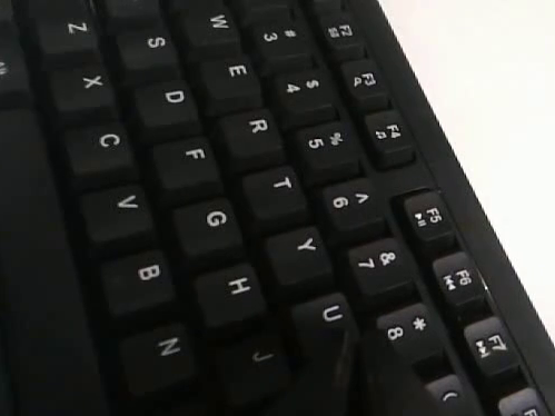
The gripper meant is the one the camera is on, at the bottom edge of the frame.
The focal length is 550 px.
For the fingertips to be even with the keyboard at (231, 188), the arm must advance 41 millimetres.
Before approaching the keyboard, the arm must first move 32 millimetres to the left and 37 millimetres up.
